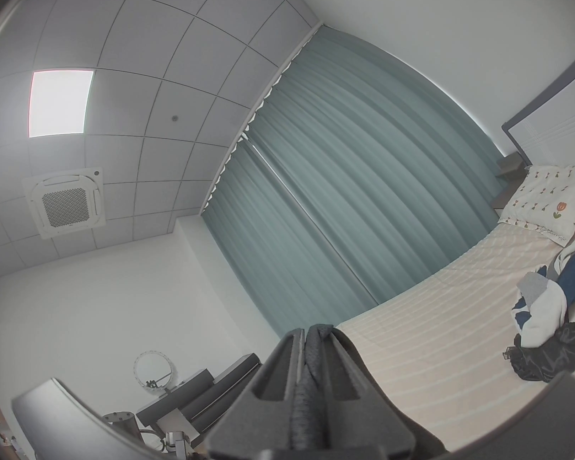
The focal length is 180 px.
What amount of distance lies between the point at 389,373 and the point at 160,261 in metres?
3.147

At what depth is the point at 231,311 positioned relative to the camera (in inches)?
96.03

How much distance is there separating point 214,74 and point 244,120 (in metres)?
0.763

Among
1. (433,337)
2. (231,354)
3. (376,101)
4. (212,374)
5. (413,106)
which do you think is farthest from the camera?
(231,354)

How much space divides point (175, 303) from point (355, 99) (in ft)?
10.849

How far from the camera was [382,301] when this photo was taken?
5.197 ft

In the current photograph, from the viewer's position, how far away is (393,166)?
53.64 inches

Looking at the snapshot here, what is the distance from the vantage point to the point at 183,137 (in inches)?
72.79

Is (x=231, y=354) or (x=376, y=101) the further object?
(x=231, y=354)

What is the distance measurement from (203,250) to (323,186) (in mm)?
2103

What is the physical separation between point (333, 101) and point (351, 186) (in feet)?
2.839

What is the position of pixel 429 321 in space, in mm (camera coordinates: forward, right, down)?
(665, 666, 436)

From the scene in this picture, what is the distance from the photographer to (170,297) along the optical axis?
2.347 metres

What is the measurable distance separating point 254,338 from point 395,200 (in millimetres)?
2450

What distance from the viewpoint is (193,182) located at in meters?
2.506

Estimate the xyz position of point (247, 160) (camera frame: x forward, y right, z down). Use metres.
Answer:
(2.321, -0.534, -0.904)

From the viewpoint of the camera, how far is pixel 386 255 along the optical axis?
151.6 cm

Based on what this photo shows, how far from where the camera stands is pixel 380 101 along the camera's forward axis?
1306mm

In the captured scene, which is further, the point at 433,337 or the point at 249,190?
the point at 249,190

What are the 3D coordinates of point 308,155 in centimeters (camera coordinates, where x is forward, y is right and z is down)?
(181.0, 20.6, -75.9)

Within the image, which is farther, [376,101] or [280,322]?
[280,322]

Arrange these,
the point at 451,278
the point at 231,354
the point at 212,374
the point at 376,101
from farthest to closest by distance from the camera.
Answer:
the point at 231,354, the point at 212,374, the point at 376,101, the point at 451,278

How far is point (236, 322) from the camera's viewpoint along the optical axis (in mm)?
2366
